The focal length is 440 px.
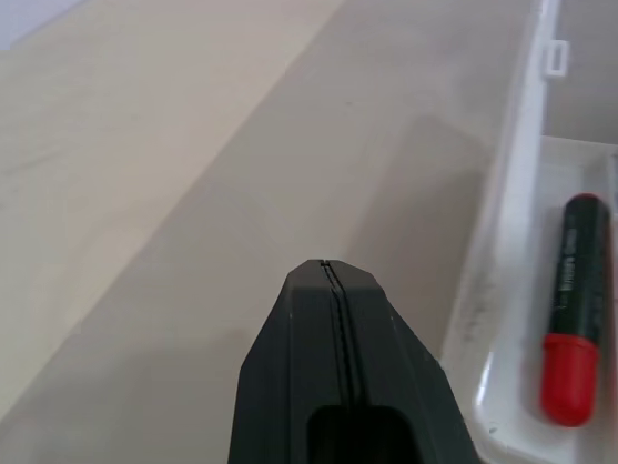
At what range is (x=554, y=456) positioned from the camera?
0.483ft

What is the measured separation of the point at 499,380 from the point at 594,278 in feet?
0.205

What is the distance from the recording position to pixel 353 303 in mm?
72

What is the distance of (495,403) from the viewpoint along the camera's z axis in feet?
0.534

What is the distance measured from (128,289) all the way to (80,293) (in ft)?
0.094

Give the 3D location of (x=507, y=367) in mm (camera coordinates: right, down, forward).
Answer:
(79, 54, 174)

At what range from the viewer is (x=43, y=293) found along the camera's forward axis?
0.796 ft

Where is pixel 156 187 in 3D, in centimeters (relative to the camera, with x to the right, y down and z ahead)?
(-10.6, -3.1, 30.1)

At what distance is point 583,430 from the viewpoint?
154mm

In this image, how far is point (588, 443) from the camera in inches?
5.94

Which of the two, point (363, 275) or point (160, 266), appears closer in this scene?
point (363, 275)

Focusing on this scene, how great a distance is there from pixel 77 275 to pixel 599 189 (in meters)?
0.298

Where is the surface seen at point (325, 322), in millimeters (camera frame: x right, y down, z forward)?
(3, 14, 69)

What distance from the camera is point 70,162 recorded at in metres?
0.338

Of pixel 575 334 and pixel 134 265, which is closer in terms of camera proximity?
pixel 575 334

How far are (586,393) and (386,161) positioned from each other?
0.173 metres

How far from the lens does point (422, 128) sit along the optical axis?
1.003ft

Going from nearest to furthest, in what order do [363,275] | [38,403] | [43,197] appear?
[363,275], [38,403], [43,197]

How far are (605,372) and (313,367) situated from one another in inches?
6.48

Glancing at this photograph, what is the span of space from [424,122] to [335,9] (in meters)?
0.241

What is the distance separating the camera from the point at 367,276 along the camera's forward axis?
0.271ft

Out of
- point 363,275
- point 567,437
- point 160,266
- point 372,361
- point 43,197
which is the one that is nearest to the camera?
point 372,361

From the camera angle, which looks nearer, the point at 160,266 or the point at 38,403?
the point at 38,403
